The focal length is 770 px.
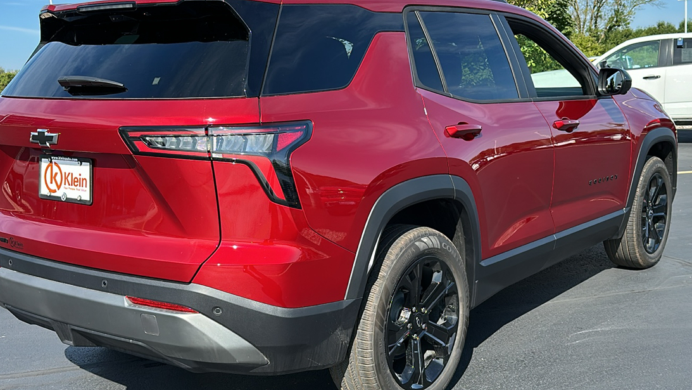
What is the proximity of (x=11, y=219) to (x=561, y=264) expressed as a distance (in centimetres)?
415

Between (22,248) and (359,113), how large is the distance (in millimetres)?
1445

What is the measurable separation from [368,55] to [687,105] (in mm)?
12762

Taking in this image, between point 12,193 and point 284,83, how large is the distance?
4.22 ft

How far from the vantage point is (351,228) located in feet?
9.43

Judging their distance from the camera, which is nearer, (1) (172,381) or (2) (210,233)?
(2) (210,233)

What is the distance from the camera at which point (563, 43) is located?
4.70 m

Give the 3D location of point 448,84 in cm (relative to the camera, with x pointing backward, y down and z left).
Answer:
(-357, -51, -47)

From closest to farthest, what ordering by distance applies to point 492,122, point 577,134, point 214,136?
point 214,136, point 492,122, point 577,134

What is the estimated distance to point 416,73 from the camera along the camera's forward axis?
3.40 m

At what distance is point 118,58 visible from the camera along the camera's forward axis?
9.98ft

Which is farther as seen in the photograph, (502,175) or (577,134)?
(577,134)

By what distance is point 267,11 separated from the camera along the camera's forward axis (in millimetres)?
2909

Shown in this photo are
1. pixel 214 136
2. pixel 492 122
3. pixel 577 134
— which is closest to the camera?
pixel 214 136

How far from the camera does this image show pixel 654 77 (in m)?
14.4

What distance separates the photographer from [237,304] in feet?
8.76

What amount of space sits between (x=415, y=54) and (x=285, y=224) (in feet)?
3.91

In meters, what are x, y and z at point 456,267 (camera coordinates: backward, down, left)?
(-3.44, 0.32, -0.50)

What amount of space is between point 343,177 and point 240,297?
57cm

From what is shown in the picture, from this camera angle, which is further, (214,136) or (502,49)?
(502,49)

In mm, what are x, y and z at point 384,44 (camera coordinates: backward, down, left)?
(-3295, -636, -165)

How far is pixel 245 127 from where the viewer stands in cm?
263

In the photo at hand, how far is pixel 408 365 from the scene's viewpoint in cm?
334
